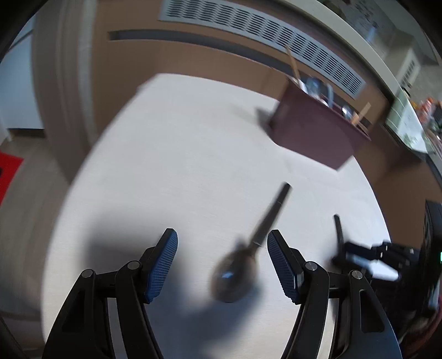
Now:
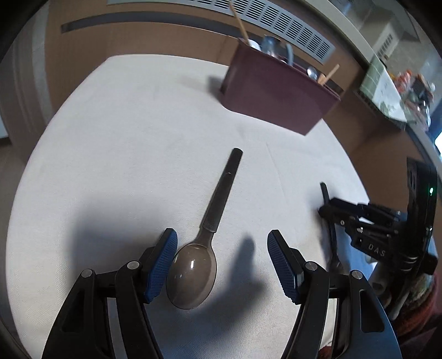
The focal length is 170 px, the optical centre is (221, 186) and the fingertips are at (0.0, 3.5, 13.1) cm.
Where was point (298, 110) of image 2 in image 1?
[334, 148]
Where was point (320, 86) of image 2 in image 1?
[354, 127]
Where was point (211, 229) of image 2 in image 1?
[260, 243]
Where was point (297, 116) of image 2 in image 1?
[332, 152]
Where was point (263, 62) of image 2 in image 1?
[310, 104]
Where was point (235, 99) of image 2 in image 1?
[284, 136]
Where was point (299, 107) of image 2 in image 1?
[335, 146]
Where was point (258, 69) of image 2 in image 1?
[306, 110]
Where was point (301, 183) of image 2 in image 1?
[334, 214]
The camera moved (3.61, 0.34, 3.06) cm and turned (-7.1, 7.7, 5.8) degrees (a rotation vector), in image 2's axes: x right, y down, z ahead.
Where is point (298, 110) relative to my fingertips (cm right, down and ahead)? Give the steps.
Same point in image 1: (334, 148)
Lens distortion: too large to triangulate
Estimated depth ≈ 23.8 cm
Right of the camera ≈ 12.5 cm
Down from the camera ≈ -12.5 cm
From the fingertips = (right, down, depth) − fingertips = (12.5, -12.5, 23.8) − (0.0, 3.5, 13.1) = (12.5, -16.0, 10.7) cm
Would closing now pinch that exact spot? no
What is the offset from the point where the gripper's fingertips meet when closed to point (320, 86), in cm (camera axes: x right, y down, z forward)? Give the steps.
Same point in image 1: (354, 127)
Lens distortion: too large to triangulate
Estimated depth ≈ 19.4 cm
Right of the camera ≈ 15.0 cm
Down from the camera ≈ -15.3 cm
From the fingertips = (right, down, depth) − fingertips = (15.0, -15.3, 19.4) − (0.0, 3.5, 13.1) = (15.0, -18.8, 6.3) cm
Would closing now pinch that exact spot? no
